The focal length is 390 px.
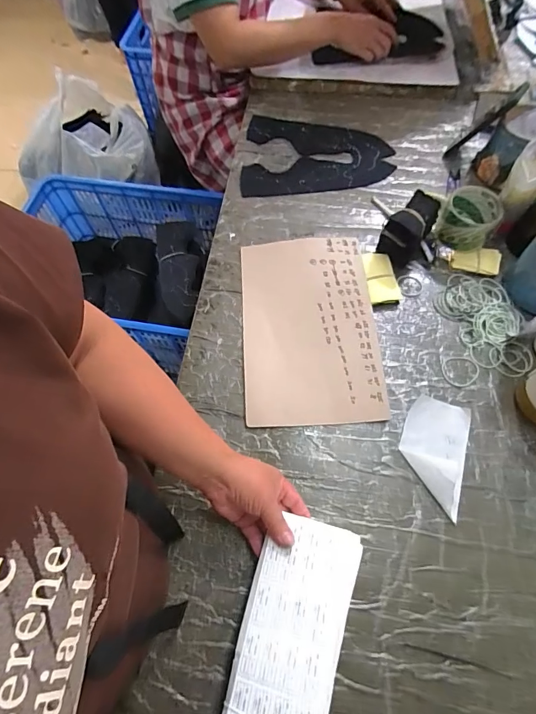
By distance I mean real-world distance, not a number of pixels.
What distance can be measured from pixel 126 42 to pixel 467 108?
109.7cm

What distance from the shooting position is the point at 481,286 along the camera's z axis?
62.9 centimetres

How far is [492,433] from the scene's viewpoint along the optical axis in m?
0.534

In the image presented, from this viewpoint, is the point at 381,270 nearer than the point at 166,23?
Yes

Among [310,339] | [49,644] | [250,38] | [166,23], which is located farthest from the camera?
[166,23]

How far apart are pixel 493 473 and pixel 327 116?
74.5 cm

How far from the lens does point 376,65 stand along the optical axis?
0.838m

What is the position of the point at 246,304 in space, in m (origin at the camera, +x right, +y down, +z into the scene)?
(-0.035, -0.084, 0.631)

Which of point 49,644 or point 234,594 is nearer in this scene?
point 49,644

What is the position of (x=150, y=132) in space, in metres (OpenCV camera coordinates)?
(-0.455, -0.872, 1.527)

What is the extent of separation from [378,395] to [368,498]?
0.140 m

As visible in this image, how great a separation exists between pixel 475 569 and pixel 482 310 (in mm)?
364

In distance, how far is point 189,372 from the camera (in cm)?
57.8

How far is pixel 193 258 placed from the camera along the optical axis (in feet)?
3.057

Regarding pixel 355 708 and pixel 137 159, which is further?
pixel 137 159

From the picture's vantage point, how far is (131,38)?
127.7 centimetres

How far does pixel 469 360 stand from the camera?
0.583m

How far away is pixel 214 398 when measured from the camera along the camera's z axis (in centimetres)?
56.3

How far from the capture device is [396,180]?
0.743 metres

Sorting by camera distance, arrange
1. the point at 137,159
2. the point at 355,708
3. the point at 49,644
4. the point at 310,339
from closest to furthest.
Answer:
the point at 49,644 → the point at 355,708 → the point at 310,339 → the point at 137,159

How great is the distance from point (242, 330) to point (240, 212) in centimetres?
24.4

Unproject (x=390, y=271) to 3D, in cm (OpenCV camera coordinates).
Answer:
(19.7, -13.8, 63.6)

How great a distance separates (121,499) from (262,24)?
885 millimetres
